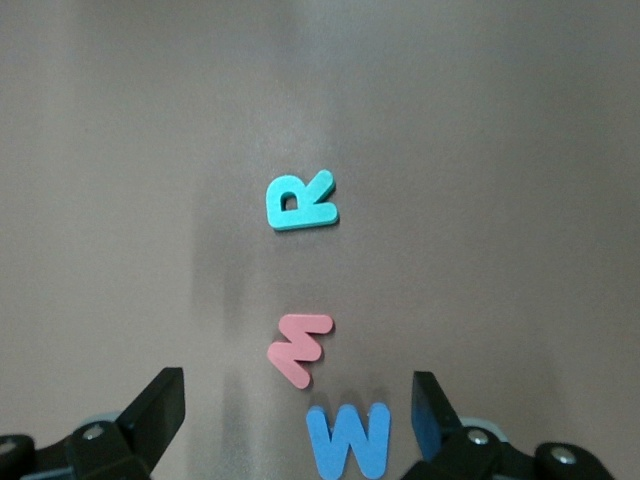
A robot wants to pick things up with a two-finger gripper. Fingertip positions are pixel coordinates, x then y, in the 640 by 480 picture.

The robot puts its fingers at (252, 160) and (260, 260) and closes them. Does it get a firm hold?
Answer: No

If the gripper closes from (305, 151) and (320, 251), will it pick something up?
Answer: Yes

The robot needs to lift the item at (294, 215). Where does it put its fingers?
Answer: [[299, 156], [303, 252]]

